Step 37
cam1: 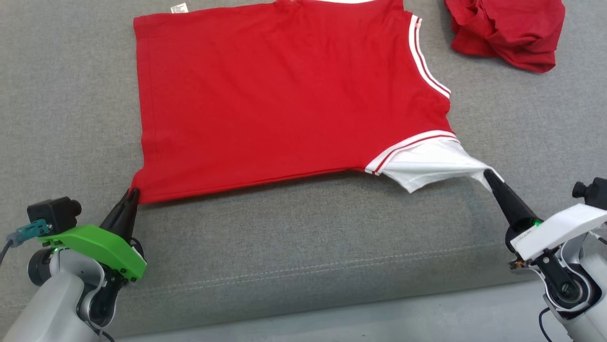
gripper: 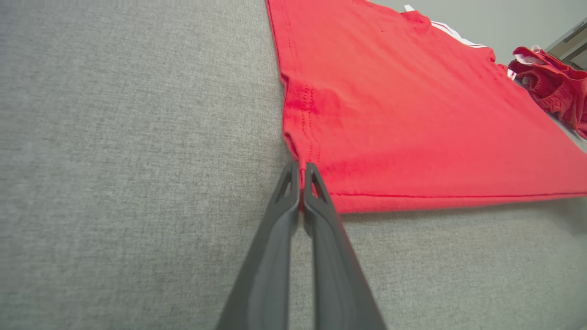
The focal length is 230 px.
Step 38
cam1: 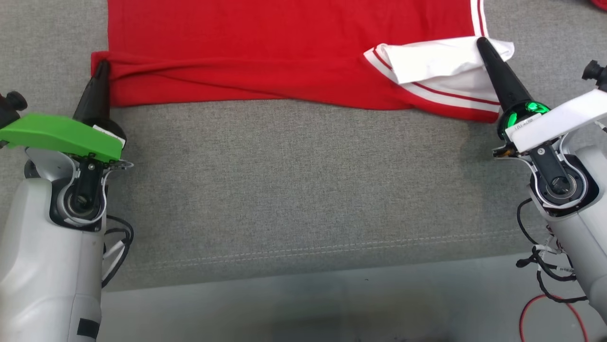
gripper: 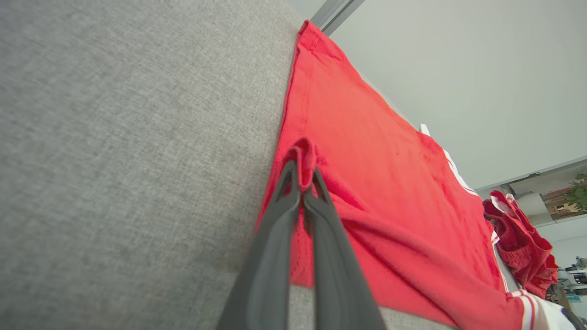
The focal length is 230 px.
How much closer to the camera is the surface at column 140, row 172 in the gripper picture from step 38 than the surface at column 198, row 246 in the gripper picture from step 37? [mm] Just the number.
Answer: 21
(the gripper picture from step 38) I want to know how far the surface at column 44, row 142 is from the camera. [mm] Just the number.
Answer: 66
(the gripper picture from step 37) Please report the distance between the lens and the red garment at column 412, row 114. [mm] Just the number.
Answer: 195
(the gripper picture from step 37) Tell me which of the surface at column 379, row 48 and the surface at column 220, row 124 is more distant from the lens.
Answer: surface at column 379, row 48
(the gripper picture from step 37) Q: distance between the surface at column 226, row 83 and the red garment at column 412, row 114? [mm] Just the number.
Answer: 157
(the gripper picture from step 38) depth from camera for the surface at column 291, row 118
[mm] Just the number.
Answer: 142
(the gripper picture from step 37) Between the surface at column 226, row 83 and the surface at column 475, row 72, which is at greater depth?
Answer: surface at column 475, row 72
